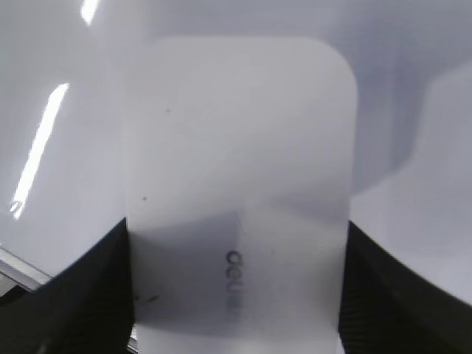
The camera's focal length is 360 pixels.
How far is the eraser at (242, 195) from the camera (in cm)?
9.7
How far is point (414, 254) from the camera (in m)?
0.200
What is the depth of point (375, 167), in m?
0.188
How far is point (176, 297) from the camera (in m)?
0.099
